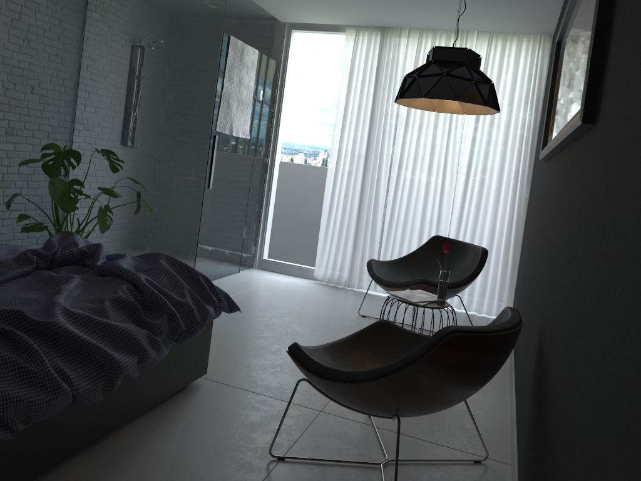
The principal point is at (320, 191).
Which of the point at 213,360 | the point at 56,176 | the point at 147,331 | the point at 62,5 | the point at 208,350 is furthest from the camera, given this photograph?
the point at 62,5

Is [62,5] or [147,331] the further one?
[62,5]

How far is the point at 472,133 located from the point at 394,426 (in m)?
3.08

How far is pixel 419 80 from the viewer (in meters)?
3.02

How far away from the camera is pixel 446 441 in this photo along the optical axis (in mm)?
2461

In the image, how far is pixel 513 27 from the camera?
4.59m

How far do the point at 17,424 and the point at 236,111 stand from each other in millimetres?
3561

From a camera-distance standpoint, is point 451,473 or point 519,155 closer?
point 451,473

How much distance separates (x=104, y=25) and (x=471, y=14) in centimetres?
312

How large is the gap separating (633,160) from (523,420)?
1.64 m

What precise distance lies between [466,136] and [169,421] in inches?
141

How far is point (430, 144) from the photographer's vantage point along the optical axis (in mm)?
5086

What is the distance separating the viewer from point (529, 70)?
475 centimetres

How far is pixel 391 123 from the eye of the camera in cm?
516

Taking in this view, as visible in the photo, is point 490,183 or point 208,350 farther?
point 490,183

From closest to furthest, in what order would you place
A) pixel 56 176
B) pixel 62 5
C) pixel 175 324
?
pixel 175 324 → pixel 56 176 → pixel 62 5

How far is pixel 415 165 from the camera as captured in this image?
5072 millimetres

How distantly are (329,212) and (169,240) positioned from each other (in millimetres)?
1528

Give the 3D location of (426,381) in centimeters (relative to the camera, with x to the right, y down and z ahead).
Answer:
(34, 61, 177)

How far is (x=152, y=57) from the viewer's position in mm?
4672

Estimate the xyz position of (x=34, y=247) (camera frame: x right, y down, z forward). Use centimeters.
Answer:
(-245, 48, 474)

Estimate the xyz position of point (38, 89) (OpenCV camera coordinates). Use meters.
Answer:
(-2.32, -0.84, 4.54)

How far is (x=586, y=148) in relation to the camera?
4.91 ft
